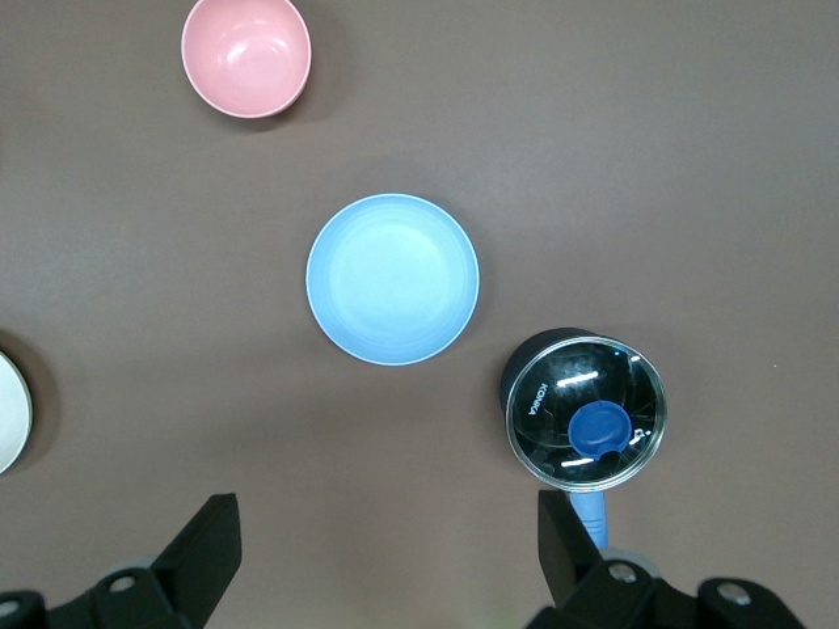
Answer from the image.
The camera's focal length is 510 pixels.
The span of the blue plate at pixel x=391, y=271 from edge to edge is 0.200m.
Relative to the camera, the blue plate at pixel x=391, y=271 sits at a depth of 0.610m.
